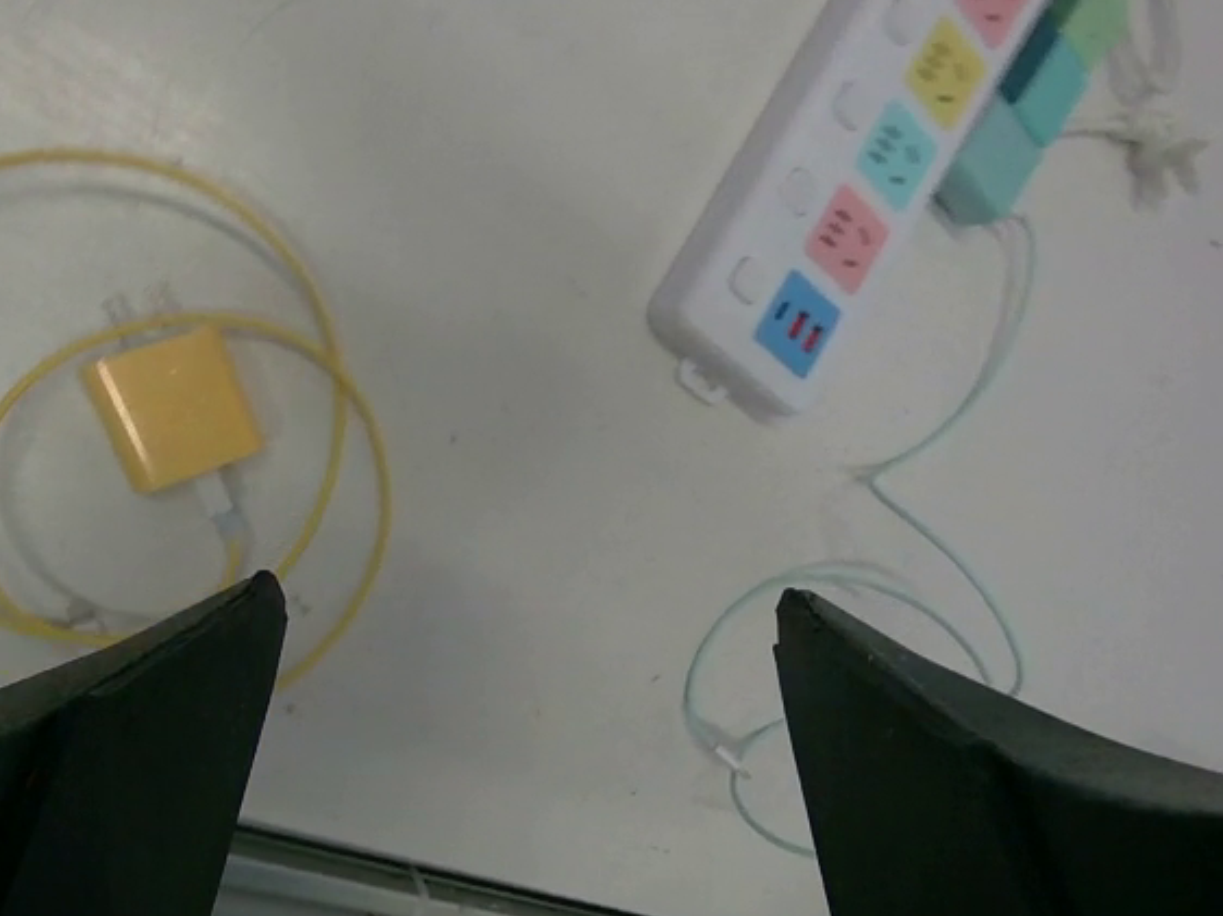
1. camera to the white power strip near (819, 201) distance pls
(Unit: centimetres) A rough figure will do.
34 centimetres
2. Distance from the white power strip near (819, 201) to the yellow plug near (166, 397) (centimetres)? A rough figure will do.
26 centimetres
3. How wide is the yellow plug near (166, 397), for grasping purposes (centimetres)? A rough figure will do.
4 centimetres
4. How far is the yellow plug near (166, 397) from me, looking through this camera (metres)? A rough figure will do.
0.26 metres
